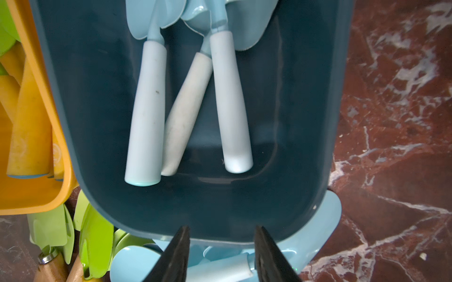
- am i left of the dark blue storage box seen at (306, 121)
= Yes.
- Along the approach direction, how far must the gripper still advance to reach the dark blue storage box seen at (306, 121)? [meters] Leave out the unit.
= 0.032
